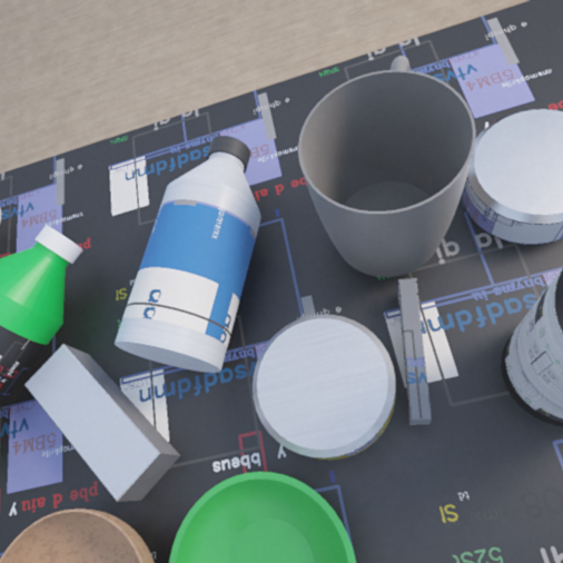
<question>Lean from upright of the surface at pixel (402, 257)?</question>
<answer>6 deg</answer>
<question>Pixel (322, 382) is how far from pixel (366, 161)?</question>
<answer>159 millimetres</answer>
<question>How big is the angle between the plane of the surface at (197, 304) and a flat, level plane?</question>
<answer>41 deg</answer>
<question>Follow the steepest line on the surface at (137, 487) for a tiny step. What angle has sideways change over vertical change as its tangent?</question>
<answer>1 deg</answer>
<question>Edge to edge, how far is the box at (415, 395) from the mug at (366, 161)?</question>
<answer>9 millimetres</answer>
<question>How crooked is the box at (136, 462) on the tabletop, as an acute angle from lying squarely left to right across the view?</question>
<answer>43 deg</answer>
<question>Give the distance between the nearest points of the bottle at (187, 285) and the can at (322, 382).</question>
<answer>23 millimetres</answer>
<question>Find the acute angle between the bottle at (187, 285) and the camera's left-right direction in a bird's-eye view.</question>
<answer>77 deg</answer>
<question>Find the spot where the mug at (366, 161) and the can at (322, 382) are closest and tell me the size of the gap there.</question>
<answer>39 millimetres</answer>
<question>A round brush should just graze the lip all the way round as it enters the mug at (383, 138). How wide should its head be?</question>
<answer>89 millimetres</answer>
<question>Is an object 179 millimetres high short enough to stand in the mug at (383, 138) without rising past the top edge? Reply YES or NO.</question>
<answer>NO</answer>
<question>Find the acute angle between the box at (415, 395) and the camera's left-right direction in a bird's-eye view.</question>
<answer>90 deg</answer>
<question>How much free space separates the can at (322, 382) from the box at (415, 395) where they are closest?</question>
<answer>7 millimetres</answer>
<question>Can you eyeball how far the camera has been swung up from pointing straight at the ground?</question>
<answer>27 deg</answer>
